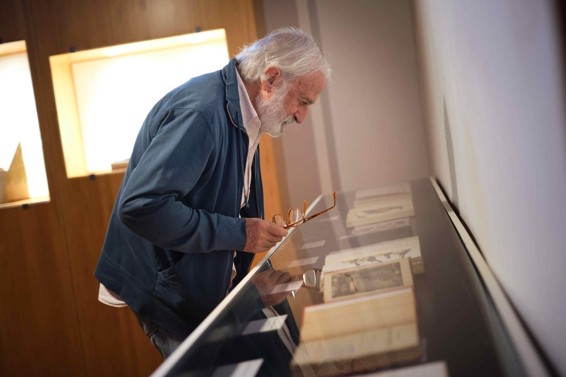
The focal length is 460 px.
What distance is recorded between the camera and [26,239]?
8.94 feet

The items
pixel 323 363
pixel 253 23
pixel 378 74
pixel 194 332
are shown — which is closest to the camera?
pixel 323 363

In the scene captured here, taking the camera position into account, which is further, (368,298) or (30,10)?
(30,10)

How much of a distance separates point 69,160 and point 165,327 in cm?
172

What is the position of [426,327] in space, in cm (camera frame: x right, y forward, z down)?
(19, 61, 19)

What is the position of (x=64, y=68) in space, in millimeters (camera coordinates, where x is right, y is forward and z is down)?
(-1299, 2701, -712)

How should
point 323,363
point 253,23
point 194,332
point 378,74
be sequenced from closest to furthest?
point 323,363, point 194,332, point 253,23, point 378,74

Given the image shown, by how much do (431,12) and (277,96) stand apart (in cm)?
61

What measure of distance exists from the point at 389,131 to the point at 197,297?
6.92 ft

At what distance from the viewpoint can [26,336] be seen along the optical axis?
277 cm

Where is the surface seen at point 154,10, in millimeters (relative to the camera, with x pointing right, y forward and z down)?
(-714, 2533, -989)

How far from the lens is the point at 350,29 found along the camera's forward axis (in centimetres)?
303

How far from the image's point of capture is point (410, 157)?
10.0ft

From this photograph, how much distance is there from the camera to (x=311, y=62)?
4.49ft

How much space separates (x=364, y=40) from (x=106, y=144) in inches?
70.7

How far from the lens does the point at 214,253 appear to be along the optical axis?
4.31 feet

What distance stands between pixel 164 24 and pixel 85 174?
103 centimetres

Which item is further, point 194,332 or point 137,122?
point 137,122

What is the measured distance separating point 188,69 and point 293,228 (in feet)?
4.90

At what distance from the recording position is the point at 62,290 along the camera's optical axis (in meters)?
2.73

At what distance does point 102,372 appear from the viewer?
9.05 feet

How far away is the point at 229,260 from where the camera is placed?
1345mm
